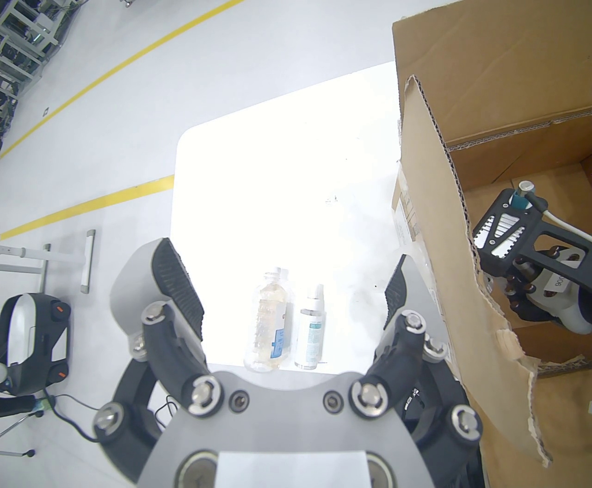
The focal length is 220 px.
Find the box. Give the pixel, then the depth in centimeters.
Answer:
(462, 92), 19.3 centimeters

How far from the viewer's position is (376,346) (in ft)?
1.187

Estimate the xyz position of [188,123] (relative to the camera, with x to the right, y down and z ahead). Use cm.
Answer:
(-63.8, -79.0, 139.8)

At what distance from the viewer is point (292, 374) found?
15.81 inches

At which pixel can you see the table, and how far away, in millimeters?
(286, 194), 440 millimeters

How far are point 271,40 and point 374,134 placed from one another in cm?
136.2

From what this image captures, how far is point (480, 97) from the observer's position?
0.632 feet

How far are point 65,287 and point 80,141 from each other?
1289 millimetres

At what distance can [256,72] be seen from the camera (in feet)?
4.130

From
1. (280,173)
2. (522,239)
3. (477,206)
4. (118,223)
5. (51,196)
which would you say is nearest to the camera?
(522,239)

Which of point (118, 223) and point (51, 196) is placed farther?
point (51, 196)

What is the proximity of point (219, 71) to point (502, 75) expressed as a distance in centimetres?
164.5

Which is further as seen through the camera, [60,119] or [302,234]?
[60,119]

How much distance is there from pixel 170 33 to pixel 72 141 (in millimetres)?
1321

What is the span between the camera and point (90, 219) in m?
1.654

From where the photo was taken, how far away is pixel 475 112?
7.99 inches

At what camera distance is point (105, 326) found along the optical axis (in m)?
1.427

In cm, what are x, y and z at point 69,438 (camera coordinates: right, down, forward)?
(-157.7, 139.3, 138.2)

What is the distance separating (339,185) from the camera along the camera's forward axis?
0.406 metres
